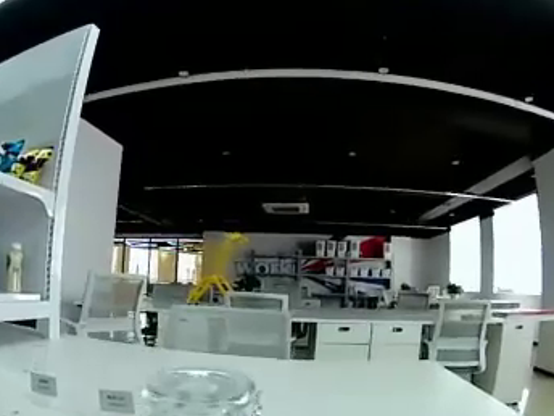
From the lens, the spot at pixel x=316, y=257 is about 5.311 meters away.
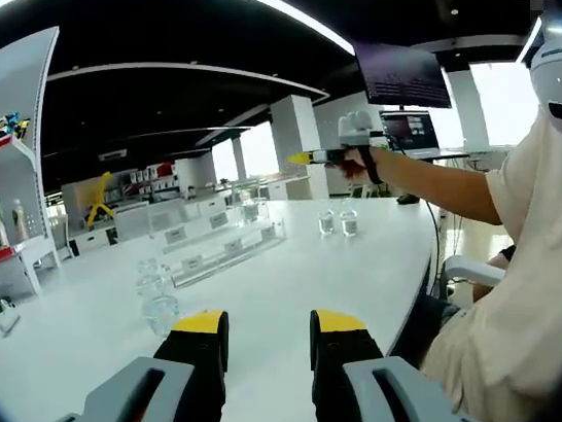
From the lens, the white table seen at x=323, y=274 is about 0.379 meters away.
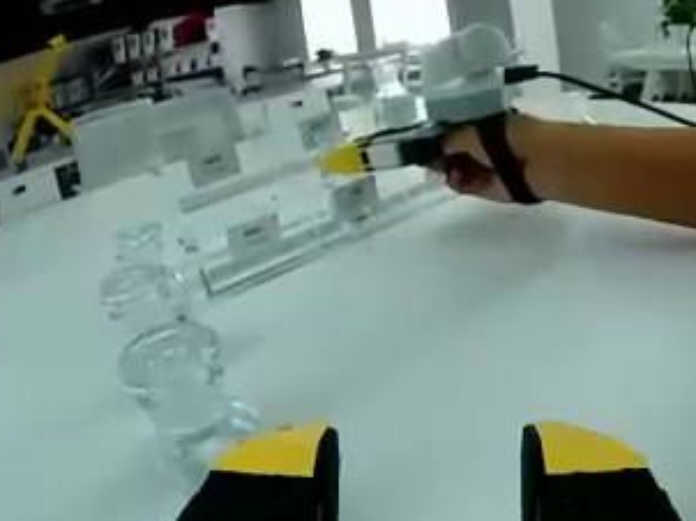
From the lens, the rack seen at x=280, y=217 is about 0.436 meters away.
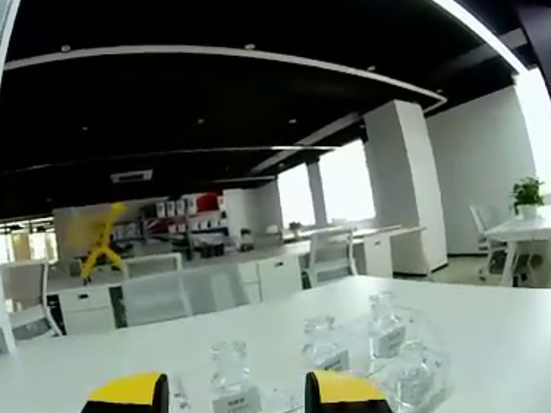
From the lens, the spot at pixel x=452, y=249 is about 4.815 meters away.
